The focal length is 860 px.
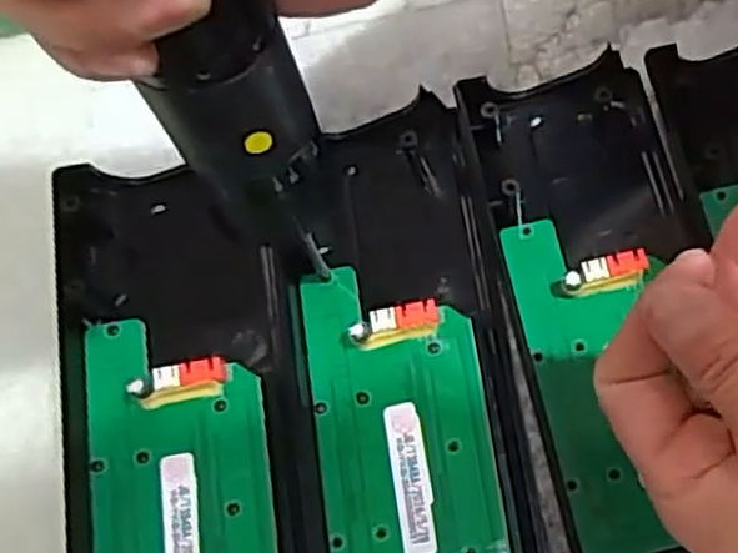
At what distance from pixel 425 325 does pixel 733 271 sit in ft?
0.383

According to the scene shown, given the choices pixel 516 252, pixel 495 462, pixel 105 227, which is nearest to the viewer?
pixel 495 462

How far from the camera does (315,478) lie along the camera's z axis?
27.7 cm

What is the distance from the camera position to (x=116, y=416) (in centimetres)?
29.6

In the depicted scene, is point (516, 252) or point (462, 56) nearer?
point (516, 252)

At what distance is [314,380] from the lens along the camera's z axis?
0.953 feet

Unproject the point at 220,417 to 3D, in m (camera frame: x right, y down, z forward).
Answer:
(-0.046, 0.046, 0.288)

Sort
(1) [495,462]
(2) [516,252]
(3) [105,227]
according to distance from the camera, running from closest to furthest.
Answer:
1. (1) [495,462]
2. (2) [516,252]
3. (3) [105,227]

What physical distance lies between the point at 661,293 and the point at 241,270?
0.163 m

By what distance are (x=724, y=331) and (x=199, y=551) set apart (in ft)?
0.573

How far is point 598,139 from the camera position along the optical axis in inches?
12.28

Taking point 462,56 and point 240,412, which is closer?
point 240,412

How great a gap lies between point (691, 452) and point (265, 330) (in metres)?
0.159

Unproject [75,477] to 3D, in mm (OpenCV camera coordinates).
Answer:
(-90, 65, 294)

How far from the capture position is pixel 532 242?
29.2 cm

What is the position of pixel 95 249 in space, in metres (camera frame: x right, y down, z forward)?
(-0.089, -0.007, 0.324)

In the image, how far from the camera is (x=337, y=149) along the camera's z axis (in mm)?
326

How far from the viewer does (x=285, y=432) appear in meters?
0.289

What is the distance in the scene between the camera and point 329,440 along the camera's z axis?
0.281m

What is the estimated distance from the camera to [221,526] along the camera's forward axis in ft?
0.897

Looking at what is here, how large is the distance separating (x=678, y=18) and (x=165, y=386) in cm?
23.2

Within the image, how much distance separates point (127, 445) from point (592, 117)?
193 mm
